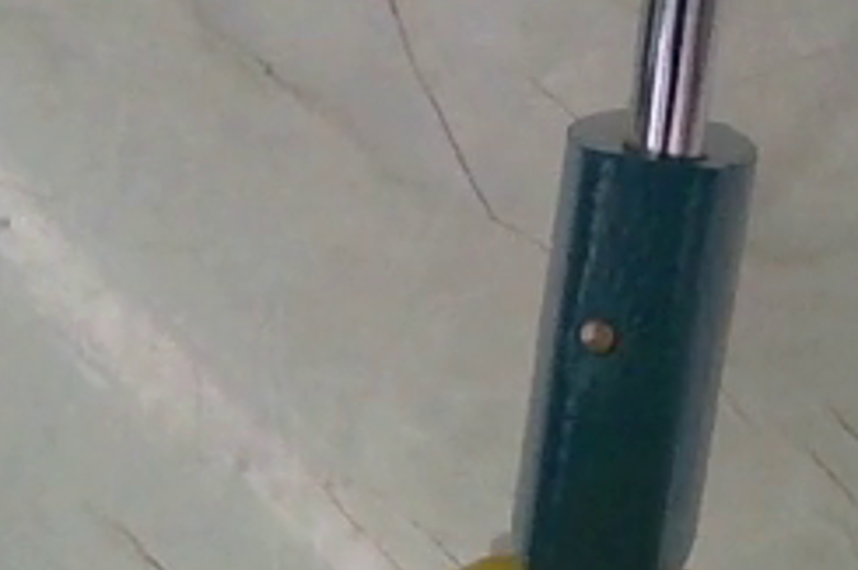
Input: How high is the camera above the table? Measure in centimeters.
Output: roughly 12.6 centimetres
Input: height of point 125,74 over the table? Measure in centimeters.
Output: roughly 0.0 centimetres
